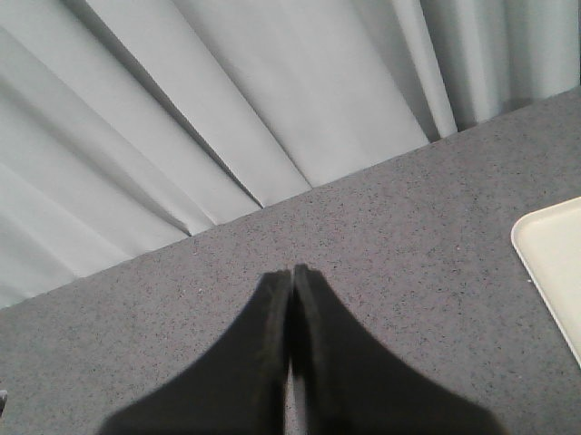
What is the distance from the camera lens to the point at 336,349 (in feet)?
0.249

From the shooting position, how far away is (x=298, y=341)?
4.01 inches

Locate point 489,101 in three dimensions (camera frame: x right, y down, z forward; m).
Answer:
(0.285, -0.139, 0.644)

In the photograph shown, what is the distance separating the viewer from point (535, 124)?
0.606 m

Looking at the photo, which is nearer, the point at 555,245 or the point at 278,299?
the point at 278,299

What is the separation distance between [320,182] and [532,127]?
306 mm

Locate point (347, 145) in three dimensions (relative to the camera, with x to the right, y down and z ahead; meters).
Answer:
(0.083, -0.077, 0.658)

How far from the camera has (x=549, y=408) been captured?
396 mm

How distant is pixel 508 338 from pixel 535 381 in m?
0.045

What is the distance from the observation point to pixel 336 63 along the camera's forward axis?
1.843ft

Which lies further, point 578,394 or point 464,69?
point 464,69

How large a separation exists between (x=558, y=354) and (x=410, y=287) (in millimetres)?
159

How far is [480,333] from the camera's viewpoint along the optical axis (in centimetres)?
46.2

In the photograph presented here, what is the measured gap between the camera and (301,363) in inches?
3.68

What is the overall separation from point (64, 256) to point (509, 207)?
703 mm

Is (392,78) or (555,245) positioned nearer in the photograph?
(555,245)

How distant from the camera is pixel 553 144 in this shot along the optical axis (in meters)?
0.571

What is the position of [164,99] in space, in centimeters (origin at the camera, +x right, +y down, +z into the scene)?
(-16.4, -12.7, 57.9)

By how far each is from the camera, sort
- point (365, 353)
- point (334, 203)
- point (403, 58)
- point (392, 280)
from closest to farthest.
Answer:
point (365, 353)
point (392, 280)
point (403, 58)
point (334, 203)

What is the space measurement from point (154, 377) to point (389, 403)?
0.619 metres

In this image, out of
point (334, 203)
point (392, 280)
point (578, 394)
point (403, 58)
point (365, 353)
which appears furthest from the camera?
point (334, 203)

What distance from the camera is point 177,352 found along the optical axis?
616 mm

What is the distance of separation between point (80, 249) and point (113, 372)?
227 millimetres
